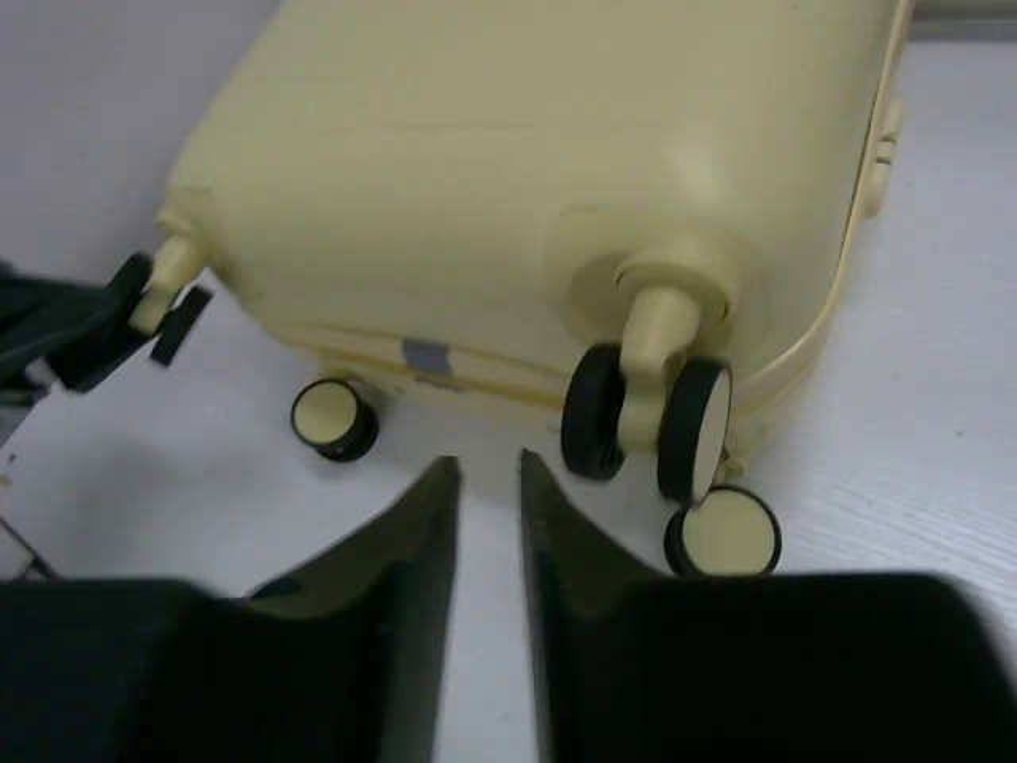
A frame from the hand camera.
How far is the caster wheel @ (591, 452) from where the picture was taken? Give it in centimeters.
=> In this image, the depth of the caster wheel @ (591, 452) is roughly 21.2 cm.
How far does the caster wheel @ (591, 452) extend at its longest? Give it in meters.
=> In real life, the caster wheel @ (591, 452) is about 0.046 m long.
